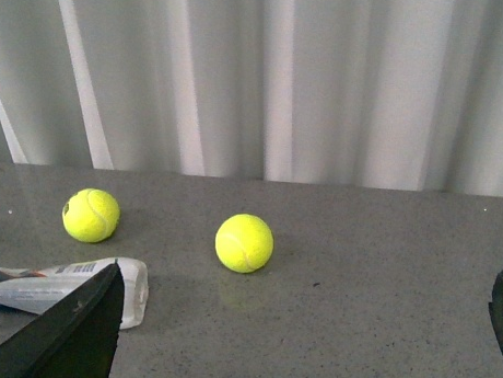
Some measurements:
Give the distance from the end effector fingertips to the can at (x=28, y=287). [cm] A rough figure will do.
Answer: 38
